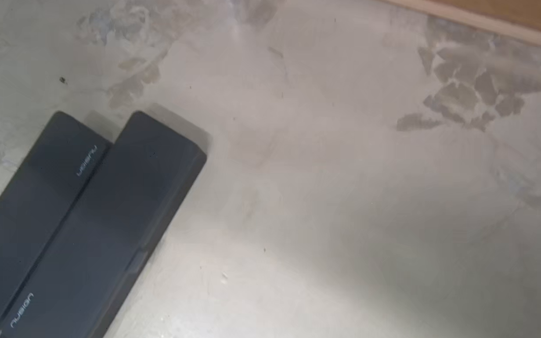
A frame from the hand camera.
The camera sees the surface at [2, 293] at a depth of 23.9 cm.
The depth of the black pencil cases located at [67, 243] is 24.0 cm.
Compared with the surface at [397, 199], the surface at [301, 36] is farther from the lens by 5.9 cm.
The depth of the surface at [461, 151] is 22.5 cm.
The distance from the camera to the surface at [313, 308] comes out to 21.2 cm.
Relative to the camera, the surface at [408, 33] sits at a depth of 26.3 cm.
The distance separating the surface at [2, 293] and the black pencil cases located at [67, 243] is roughly 6.6 cm.
